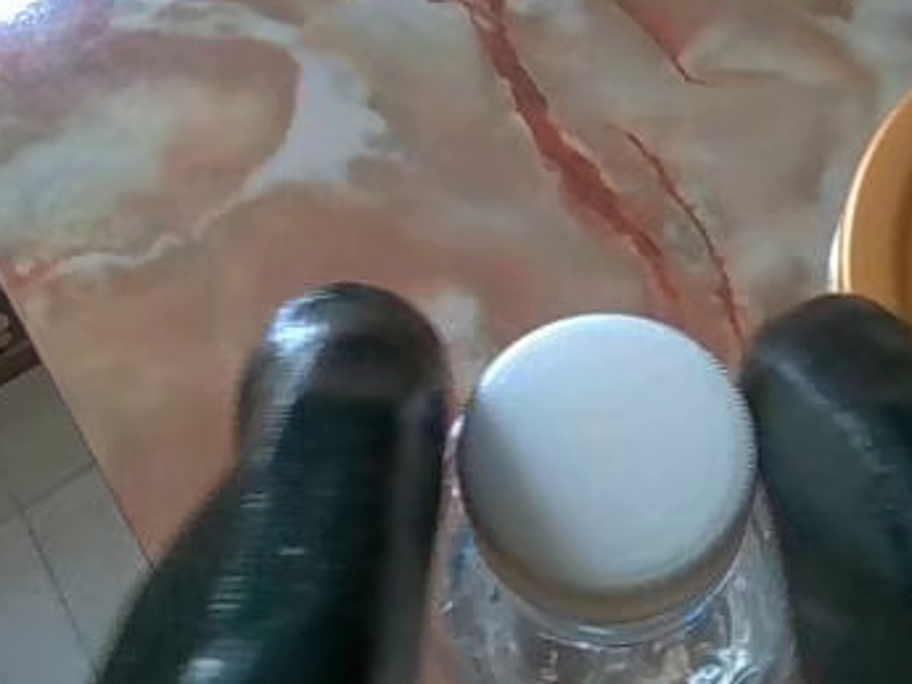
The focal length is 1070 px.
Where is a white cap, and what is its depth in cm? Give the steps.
Position in the image: (606, 442)
Opposite edges: (606, 315), (606, 621)
Apparent size = 621 - 315 = 306 px
Real size ≈ 2.8 cm
Depth = focal length · real size / apparent size = 1070 · 2.8 / 306 = 9.8 cm
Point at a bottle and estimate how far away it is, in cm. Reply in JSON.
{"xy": [611, 600], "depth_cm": 9.2}
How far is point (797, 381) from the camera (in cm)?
9.1
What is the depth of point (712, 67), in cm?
27.6
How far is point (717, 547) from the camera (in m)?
0.093
